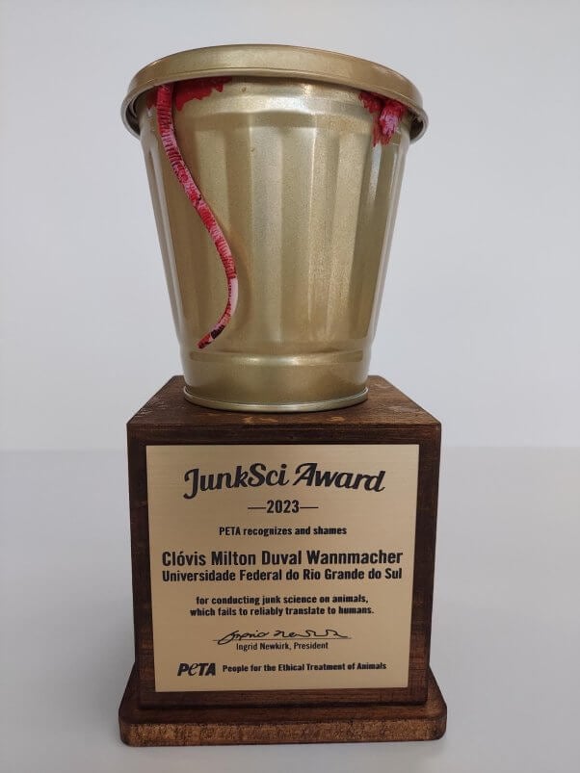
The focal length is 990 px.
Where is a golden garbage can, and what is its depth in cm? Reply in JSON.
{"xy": [273, 216], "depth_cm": 38.1}
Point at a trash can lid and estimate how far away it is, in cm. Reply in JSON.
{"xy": [277, 67], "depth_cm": 36.2}
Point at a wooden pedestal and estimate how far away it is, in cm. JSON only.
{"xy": [287, 703], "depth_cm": 40.1}
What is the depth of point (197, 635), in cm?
39.7
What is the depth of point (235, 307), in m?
0.391
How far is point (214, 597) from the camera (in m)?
0.395
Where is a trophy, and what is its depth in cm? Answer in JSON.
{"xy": [278, 411], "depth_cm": 40.3}
